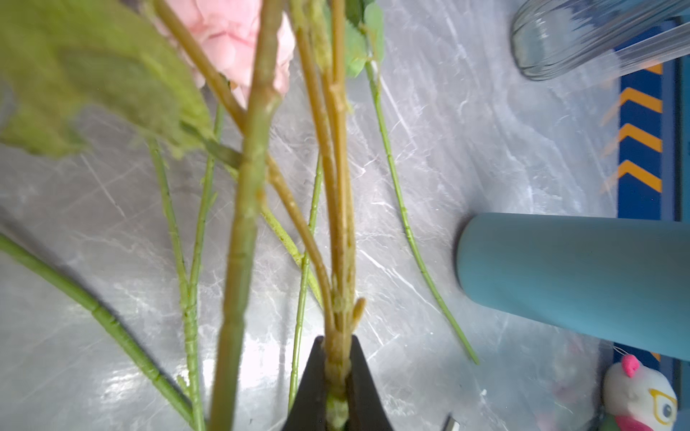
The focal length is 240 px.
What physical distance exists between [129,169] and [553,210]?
0.53m

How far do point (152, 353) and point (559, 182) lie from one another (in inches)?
21.92

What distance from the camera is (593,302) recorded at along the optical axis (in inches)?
6.89

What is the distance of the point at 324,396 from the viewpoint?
2.50 inches

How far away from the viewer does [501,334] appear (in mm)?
317

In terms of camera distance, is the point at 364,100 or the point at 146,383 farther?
the point at 364,100

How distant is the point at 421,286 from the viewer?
0.25 metres

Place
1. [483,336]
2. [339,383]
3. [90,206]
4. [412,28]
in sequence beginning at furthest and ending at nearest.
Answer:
[483,336] > [412,28] > [90,206] > [339,383]

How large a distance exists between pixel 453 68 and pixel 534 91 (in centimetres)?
18.6

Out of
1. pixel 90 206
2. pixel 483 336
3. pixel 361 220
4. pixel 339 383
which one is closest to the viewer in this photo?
pixel 339 383

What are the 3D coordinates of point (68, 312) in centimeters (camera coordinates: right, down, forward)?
(-14.1, 5.0, 12.7)

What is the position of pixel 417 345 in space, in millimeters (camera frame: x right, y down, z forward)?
(82, 128, 245)

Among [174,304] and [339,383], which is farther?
[174,304]

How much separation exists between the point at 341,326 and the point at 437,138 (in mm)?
239

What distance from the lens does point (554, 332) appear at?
1.273 feet

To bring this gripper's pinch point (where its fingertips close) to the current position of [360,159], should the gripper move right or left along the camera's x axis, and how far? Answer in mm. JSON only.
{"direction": "right", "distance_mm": 22}

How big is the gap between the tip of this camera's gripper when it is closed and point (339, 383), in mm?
24

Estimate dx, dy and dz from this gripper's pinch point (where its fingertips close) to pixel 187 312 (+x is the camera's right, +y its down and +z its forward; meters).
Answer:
(-0.092, 0.008, 0.057)

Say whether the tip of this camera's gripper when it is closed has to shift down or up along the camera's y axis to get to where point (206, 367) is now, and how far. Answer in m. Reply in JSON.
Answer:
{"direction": "down", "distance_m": 0.044}

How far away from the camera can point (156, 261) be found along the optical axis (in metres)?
0.14

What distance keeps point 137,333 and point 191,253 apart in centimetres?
5.0

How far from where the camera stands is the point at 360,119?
214 millimetres

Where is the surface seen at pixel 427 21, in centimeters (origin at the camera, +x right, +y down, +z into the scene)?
(9.7, -18.8, 25.5)

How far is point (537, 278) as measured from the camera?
0.662 feet

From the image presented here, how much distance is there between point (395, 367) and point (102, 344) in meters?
0.22

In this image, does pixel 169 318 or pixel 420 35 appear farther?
pixel 420 35

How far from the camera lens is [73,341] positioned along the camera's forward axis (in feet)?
0.42
